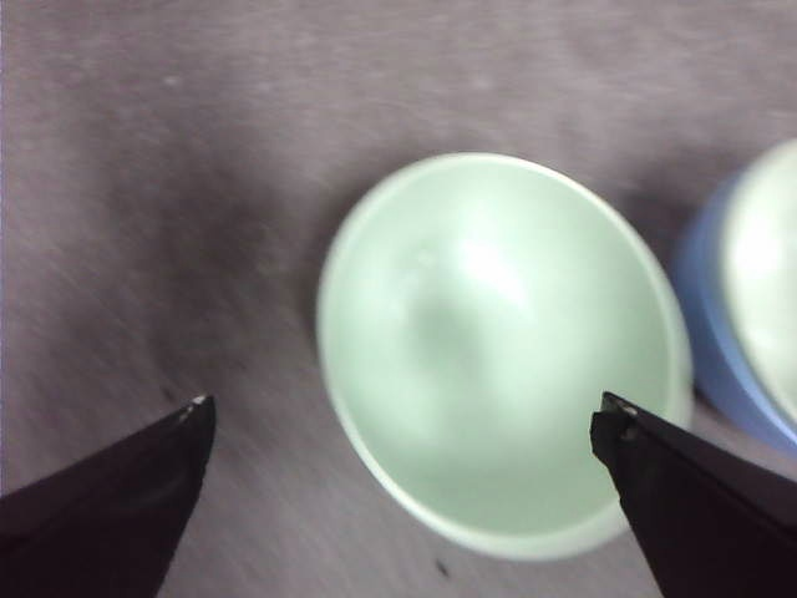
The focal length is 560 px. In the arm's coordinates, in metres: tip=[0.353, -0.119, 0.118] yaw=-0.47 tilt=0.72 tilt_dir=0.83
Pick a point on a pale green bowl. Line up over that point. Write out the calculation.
Pale green bowl: pixel (491, 298)
Going straight down, the gripper lands at: (368, 437)
Offset right in the picture ~ 0.061 m
Offset up in the picture ~ 0.067 m
Picture right, in the arm's axes = (cos(yaw), sin(yaw)) = (cos(-0.47), sin(-0.47)) = (0.892, -0.453)
Picture up, in the arm's axes = (-sin(yaw), cos(yaw)) = (0.453, 0.892)
Move = offset right * picture right + offset up * picture up = 0.061 * (0.892, -0.453) + 0.067 * (0.453, 0.892) = (0.085, 0.032) m
Target = tip + move = (0.353, -0.119) + (0.085, 0.032) = (0.438, -0.087) m
Distance to move = sqrt(0.085**2 + 0.032**2) = 0.091 m
Already lined up (within 0.02 m)? 0.091 >= 0.02, so no
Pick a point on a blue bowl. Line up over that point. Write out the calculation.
Blue bowl: pixel (726, 376)
Going straight down, the gripper lands at: (368, 437)
Offset right in the picture ~ 0.150 m
Offset up in the picture ~ 0.028 m
Picture right, in the arm's axes = (cos(yaw), sin(yaw)) = (cos(-0.47), sin(-0.47)) = (0.892, -0.453)
Picture up, in the arm's axes = (-sin(yaw), cos(yaw)) = (0.453, 0.892)
Move = offset right * picture right + offset up * picture up = 0.150 * (0.892, -0.453) + 0.028 * (0.453, 0.892) = (0.146, -0.043) m
Target = tip + move = (0.353, -0.119) + (0.146, -0.043) = (0.499, -0.162) m
Distance to move = sqrt(0.146**2 + (-0.043)**2) = 0.152 m
Already lined up (within 0.02 m)? 0.152 >= 0.02, so no
